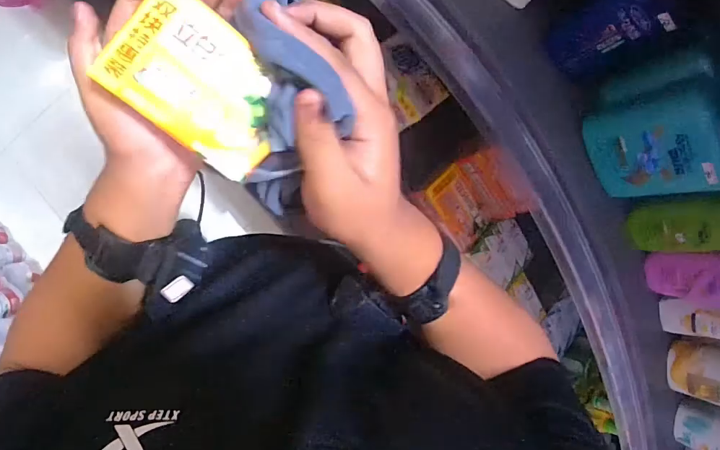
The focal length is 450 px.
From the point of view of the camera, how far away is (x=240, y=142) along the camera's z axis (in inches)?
9.47

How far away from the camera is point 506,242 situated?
68.3 centimetres

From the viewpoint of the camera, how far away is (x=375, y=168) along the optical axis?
260 millimetres

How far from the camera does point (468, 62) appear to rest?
1.232 feet

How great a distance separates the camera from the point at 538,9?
401 millimetres

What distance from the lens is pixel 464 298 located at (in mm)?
345

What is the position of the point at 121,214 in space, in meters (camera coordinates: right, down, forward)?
(-0.154, -0.009, 0.261)

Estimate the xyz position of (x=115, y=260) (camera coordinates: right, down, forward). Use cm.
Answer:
(-16.8, 2.4, 27.3)

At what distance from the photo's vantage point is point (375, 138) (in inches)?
10.07

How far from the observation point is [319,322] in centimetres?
34.2

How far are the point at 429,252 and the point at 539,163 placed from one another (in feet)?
0.538

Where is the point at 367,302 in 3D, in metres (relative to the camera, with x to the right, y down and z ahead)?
(0.007, 0.060, 0.350)

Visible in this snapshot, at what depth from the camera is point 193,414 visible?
10.66 inches
